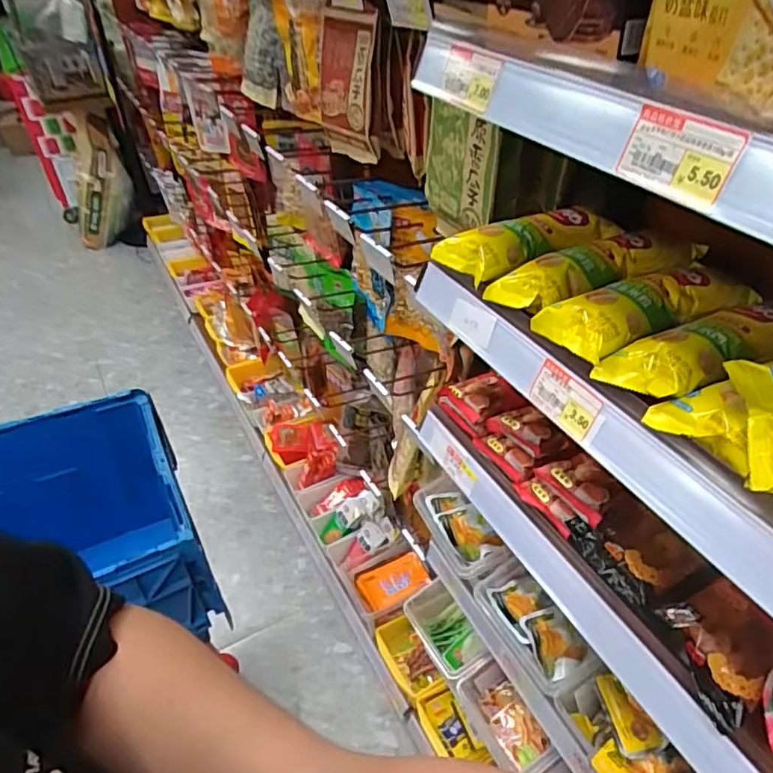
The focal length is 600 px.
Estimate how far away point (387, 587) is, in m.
1.336
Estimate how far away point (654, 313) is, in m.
0.488
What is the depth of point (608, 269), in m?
0.537
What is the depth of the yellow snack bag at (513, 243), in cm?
58.8
